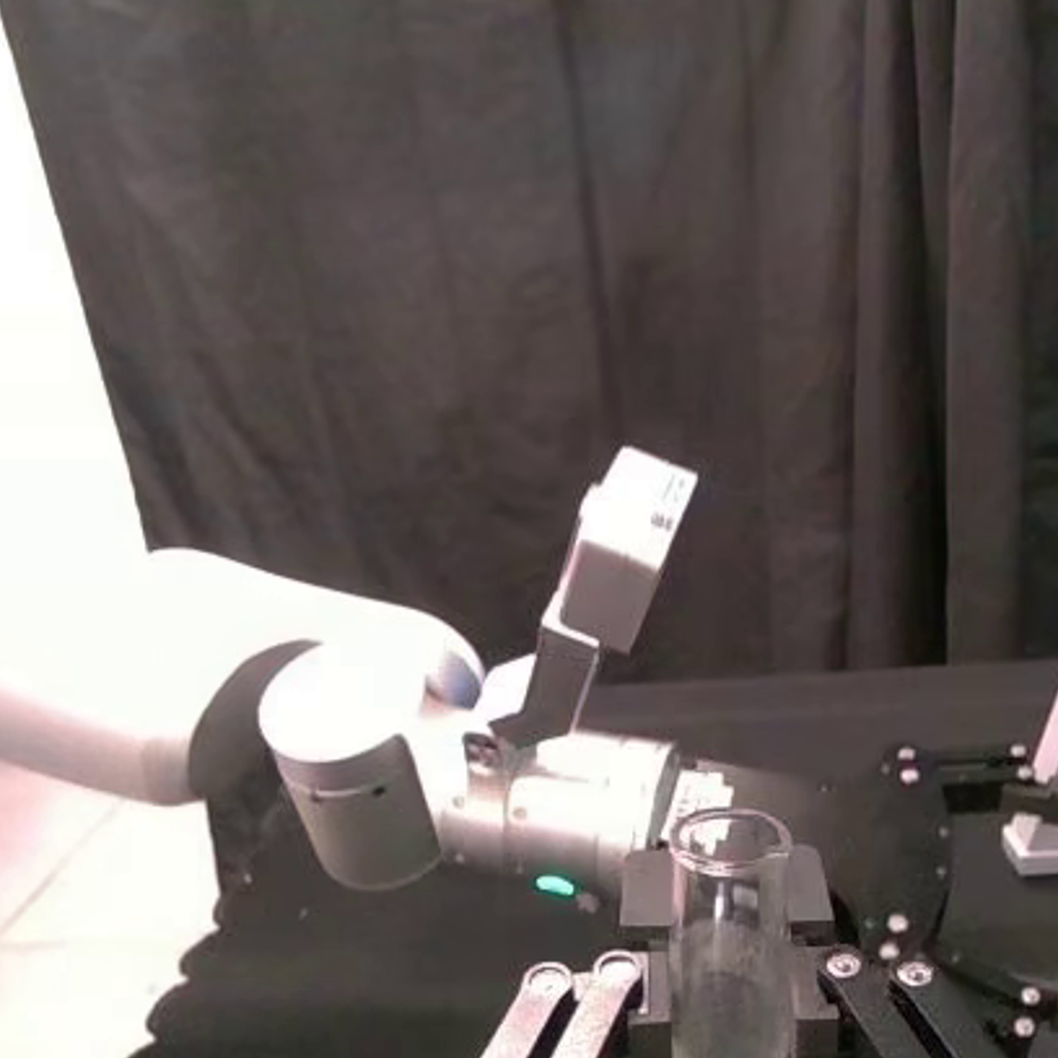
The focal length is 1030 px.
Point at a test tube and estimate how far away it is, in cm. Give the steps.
Position in the image: (729, 945)
Endpoints: (670, 949), (789, 949)
Apparent size = 789 - 670 = 119 px
Physical size: about 1.7 cm
Distance = focal length * physical size / apparent size = 1030 * 1.7 / 119 = 14.7 cm
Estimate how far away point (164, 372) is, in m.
1.26
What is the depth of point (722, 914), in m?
0.14
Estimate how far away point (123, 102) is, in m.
1.19
